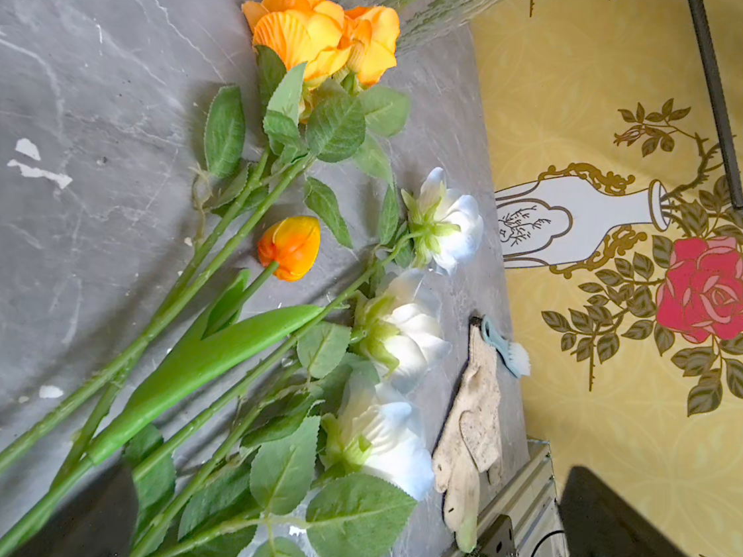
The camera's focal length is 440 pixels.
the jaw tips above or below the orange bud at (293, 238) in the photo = below
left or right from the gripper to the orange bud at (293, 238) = left
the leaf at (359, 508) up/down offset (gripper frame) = down 13.9 cm
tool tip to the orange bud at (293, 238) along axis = 17.7 cm
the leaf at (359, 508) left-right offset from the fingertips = right 0.9 cm
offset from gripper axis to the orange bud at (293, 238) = left 2.9 cm; down 3.3 cm
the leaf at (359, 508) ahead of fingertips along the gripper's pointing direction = 8.8 cm
